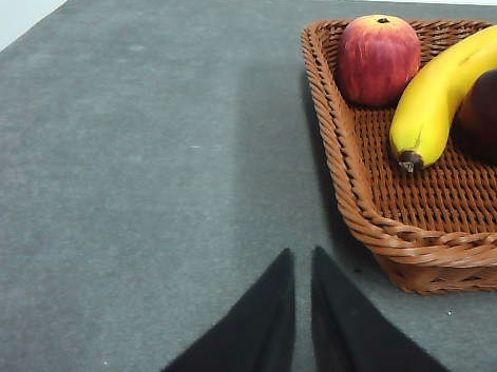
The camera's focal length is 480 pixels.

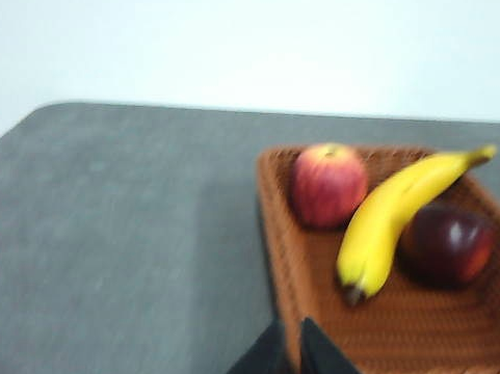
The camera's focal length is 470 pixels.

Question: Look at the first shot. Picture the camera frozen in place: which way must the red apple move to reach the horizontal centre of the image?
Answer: left

